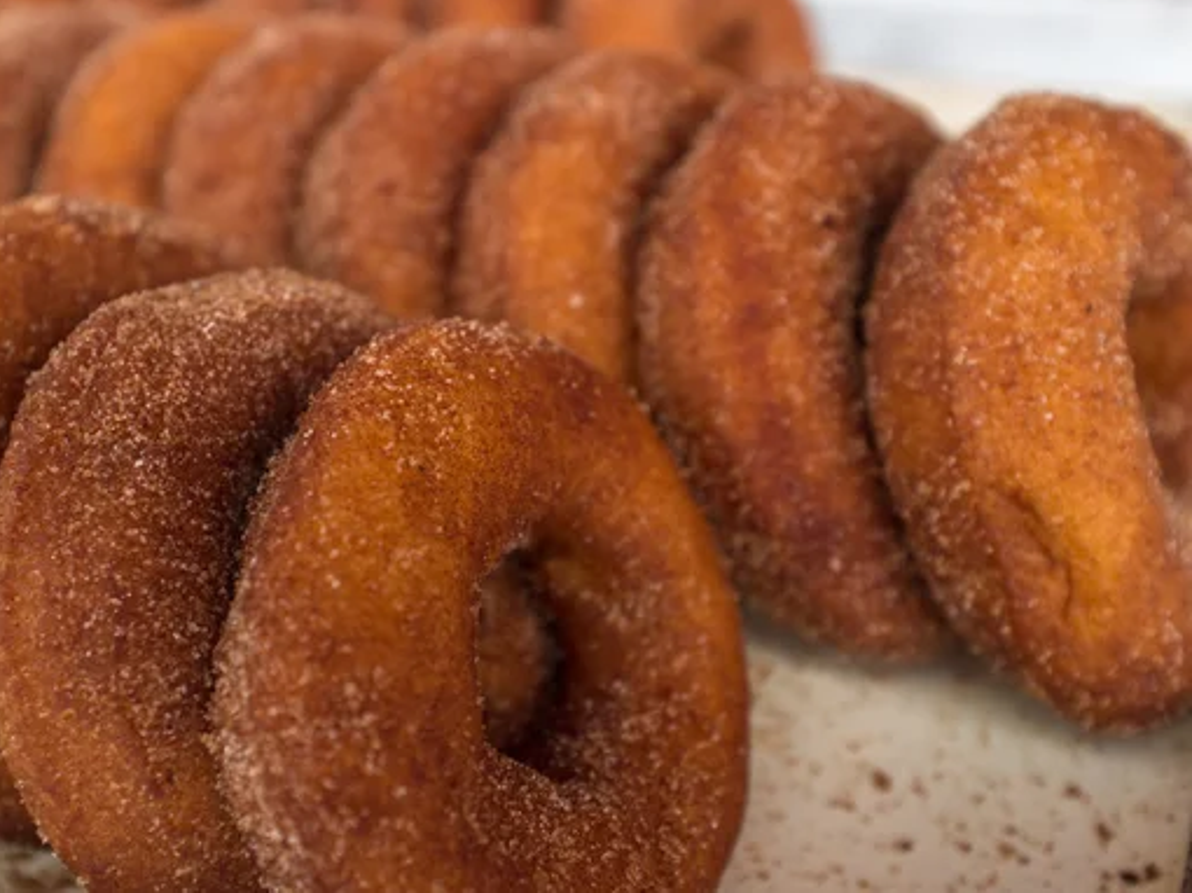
How long does the doughnut near 788,351 measure from end to end (m)?
Answer:
0.080 m.
